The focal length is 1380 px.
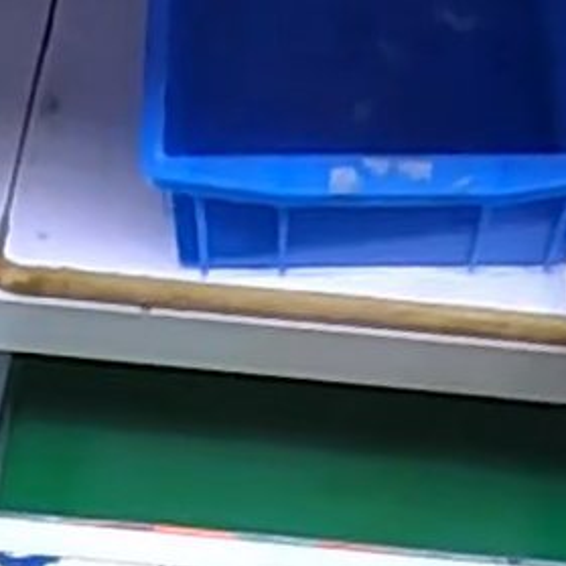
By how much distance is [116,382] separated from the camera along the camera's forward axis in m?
0.641

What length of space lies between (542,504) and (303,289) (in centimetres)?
28.1

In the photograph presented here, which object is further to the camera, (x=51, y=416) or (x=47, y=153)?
(x=51, y=416)

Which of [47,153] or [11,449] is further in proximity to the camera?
[11,449]

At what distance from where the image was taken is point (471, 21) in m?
0.463

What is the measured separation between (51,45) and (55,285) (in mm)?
86

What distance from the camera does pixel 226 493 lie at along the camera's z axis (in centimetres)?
64.1

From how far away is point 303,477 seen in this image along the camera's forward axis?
64.7 cm

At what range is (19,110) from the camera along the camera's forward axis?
442 millimetres

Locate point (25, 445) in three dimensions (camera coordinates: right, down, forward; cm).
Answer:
(-11.6, 7.3, 62.2)

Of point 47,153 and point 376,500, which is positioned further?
point 376,500

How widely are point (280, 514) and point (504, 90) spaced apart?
0.269 m

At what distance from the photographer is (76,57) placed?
0.451m

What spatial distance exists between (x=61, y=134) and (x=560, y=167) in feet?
0.532

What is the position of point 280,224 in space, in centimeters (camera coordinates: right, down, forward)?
(0.0, -1.6, 38.8)

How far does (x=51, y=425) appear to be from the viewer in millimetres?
628

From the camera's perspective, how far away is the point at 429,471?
64.9cm

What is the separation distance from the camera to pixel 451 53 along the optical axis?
0.457 meters

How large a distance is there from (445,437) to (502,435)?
27 millimetres

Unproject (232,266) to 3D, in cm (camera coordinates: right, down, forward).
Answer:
(-1.5, -0.5, 40.7)

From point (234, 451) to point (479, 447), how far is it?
11.6 centimetres
